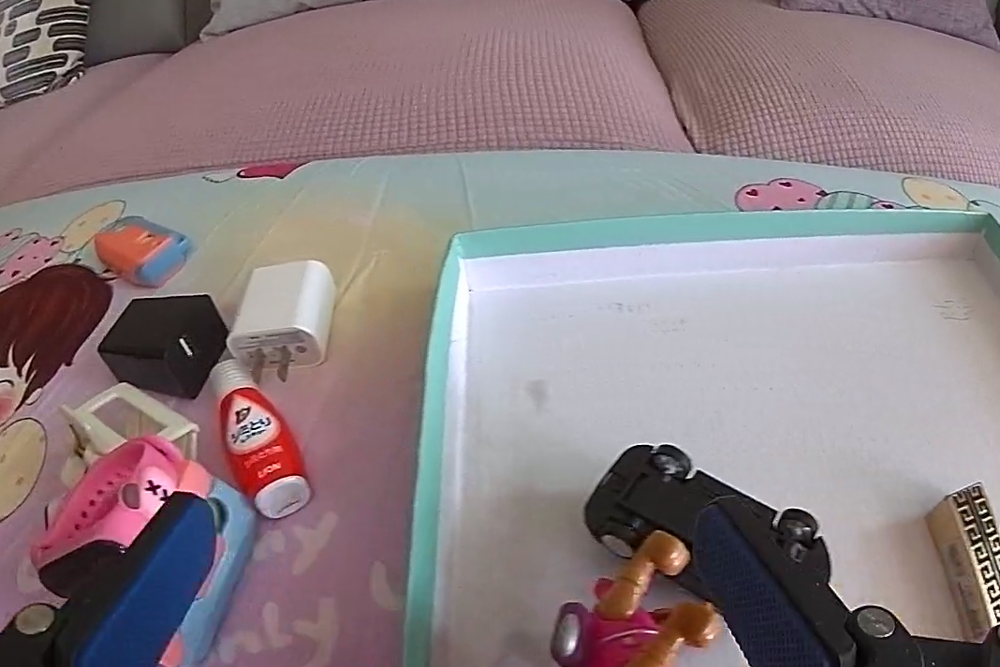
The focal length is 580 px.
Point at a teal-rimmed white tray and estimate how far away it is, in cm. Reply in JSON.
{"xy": [766, 343], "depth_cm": 21.0}
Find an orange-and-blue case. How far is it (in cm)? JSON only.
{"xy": [139, 249], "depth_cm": 30.4}
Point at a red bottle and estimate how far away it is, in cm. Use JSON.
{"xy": [257, 445], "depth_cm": 19.8}
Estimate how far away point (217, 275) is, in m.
0.30
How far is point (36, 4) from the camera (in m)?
0.75
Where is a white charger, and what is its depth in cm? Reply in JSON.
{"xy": [279, 318], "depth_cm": 23.6}
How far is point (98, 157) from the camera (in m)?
0.50
